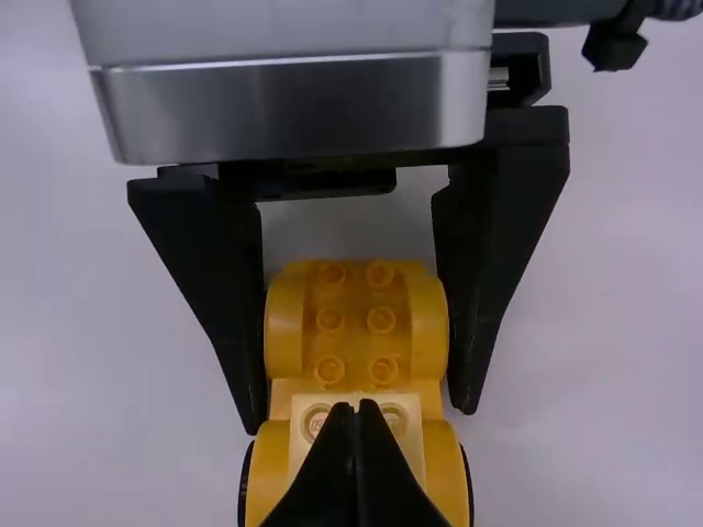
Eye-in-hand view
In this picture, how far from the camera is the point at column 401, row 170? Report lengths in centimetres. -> Depth: 19.3 centimetres.
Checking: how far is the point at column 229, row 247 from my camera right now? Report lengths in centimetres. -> 10.4 centimetres or so.
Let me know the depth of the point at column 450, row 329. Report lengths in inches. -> Looks like 5.3 inches.
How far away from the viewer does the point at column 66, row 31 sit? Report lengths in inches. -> The point at column 66, row 31 sits about 9.4 inches away.
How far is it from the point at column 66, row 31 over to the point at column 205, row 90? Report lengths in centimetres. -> 24.6 centimetres or so.
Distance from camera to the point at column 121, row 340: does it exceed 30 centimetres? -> no
